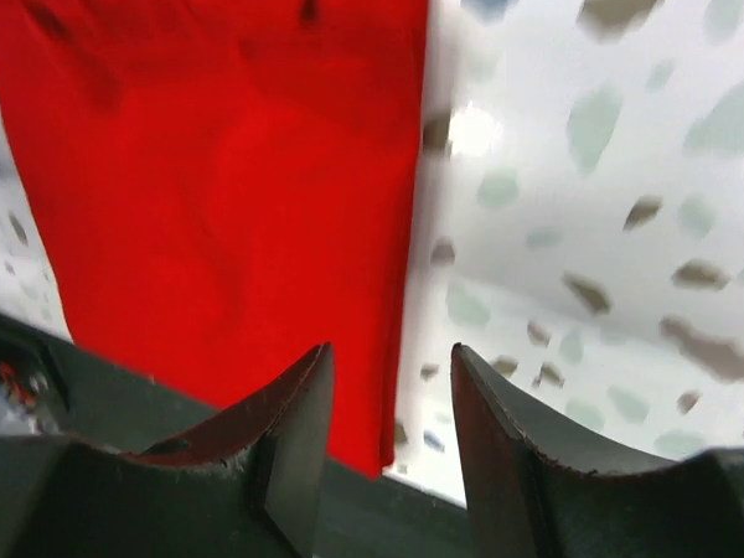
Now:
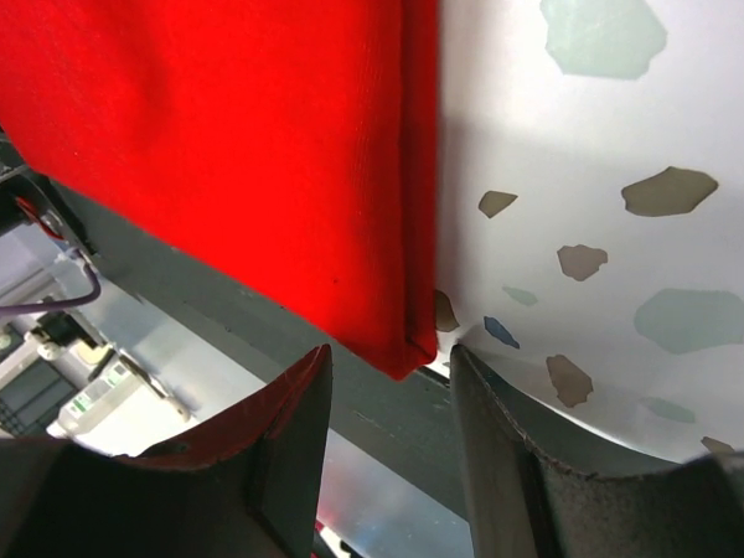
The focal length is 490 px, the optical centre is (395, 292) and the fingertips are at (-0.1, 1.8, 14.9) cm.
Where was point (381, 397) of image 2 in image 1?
[349, 505]
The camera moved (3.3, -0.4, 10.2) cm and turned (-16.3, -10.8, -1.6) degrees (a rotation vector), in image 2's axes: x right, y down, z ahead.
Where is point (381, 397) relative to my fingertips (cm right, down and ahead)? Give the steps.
In image 1: (349, 505)
Lens distortion: small
Without the rotation = (349, 505) rotated by (16.3, 10.8, 1.6) degrees = (439, 353)
Parallax in x = 439 - 381 = 58 px
Pixels from centre = 439 - 395 = 44 px
Depth = (focal length * move right - pixels from centre * move ahead) / parallax = (490 * 3.3 - 44 * 10.2) / 58 = (1617 - 448.8) / 58 = 1168.2 / 58 = 20.1 cm
Right of the camera = (x - centre x) * depth / focal length = (381 - 395) * 20.1 / 490 = -0.6 cm
Down from the camera = (y - centre y) * depth / focal length = (397 - 292) * 20.1 / 490 = 4.3 cm
Offset = (right, down, depth) - fingertips = (-0.6, 4.3, 20.1) - (-0.1, 1.8, 14.9) = (-0.5, 2.5, 5.2) cm
Between the fingers? no
